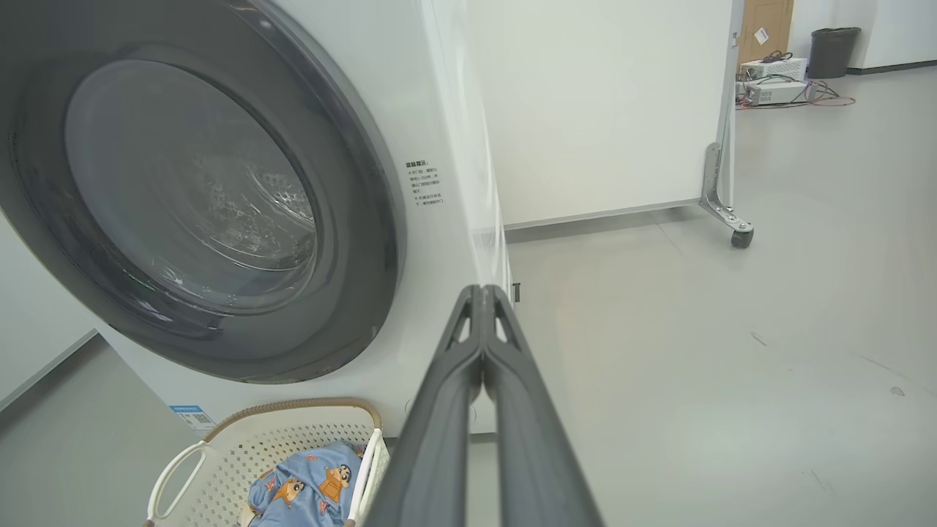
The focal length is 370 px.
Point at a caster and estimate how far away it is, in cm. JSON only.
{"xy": [740, 236], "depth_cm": 88.7}
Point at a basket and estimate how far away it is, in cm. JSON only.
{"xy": [271, 430], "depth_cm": 56.6}
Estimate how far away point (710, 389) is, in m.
0.597
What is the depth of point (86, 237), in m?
0.407
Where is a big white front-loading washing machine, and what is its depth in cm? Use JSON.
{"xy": [249, 198], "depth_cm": 42.8}
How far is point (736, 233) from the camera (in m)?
0.891
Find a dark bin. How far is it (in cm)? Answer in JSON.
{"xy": [834, 41], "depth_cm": 207.9}
